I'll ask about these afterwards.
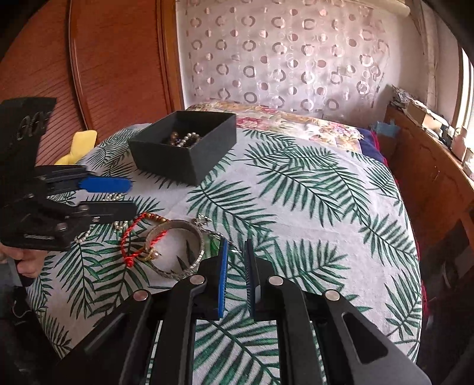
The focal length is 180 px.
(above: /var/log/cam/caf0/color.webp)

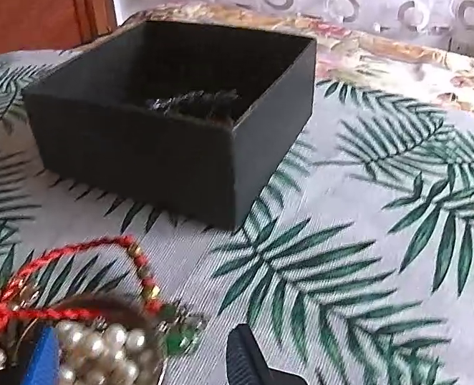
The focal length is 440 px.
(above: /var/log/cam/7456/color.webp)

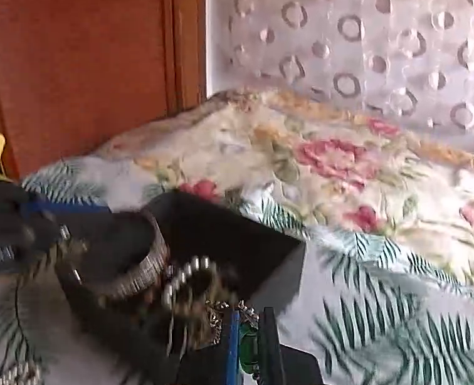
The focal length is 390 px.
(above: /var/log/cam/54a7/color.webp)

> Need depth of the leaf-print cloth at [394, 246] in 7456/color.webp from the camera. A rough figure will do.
about 20cm
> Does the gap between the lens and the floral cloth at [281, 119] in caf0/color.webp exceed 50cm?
yep
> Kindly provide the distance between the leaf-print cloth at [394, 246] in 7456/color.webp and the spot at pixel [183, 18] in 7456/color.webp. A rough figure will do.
about 127cm
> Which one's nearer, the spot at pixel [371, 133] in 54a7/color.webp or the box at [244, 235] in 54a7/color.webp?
the box at [244, 235] in 54a7/color.webp
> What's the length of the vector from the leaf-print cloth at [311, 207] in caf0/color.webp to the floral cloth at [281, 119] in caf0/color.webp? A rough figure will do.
about 115cm
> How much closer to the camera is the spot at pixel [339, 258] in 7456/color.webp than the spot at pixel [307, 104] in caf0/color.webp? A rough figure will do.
151cm
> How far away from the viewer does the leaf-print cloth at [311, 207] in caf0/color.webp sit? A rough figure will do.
about 20cm
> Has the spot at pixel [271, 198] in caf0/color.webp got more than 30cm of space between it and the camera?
nope
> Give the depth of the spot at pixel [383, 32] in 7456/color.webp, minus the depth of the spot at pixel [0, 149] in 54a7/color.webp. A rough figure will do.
127cm
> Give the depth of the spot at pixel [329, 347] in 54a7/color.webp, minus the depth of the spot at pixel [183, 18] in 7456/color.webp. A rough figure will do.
-106cm
